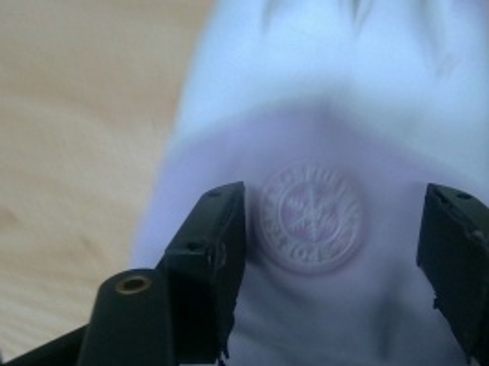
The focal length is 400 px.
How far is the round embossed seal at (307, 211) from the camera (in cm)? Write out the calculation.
Actual size ≈ 2.9 cm
Edges: (307, 165), (307, 275)
Size in pixels = 275 - 165 = 110 px
Depth = focal length · actual size / size in pixels = 400 · 2.9 / 110 = 10.5 cm
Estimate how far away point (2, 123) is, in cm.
17.0
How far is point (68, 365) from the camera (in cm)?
6.0
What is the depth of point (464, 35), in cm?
13.3
